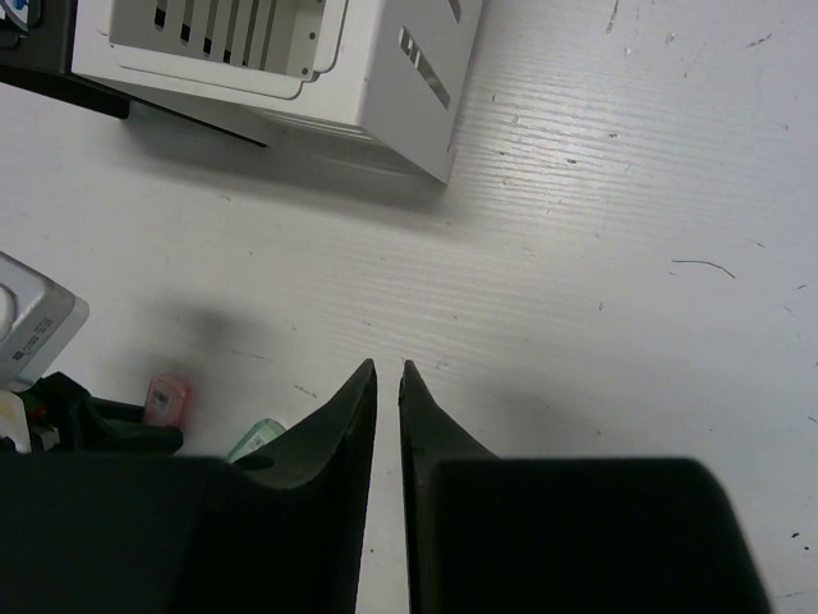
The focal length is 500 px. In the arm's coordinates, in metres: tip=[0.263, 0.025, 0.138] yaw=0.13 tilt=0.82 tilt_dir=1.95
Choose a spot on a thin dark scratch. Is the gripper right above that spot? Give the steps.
Thin dark scratch: at (699, 265)
Where the gripper would land: (458, 323)
Offset right in the image ≈ 0.116 m
Offset up in the image ≈ 0.031 m
Image right, in the arm's axes = (cos(yaw), sin(yaw)) = (cos(0.13), sin(0.13)) = (0.992, 0.130)
Image up, in the arm's axes = (-sin(yaw), cos(yaw)) = (-0.130, 0.992)
Move = offset right × image right + offset up × image up = 0.116 × (0.992, 0.130) + 0.031 × (-0.130, 0.992) = (0.111, 0.046) m
Target = tip + move = (0.263, 0.025) + (0.111, 0.046) = (0.374, 0.071) m
Distance to move = √(0.111² + 0.046²) = 0.120 m
Lined up (within 0.02 m)? 0.120 ≥ 0.02, so no
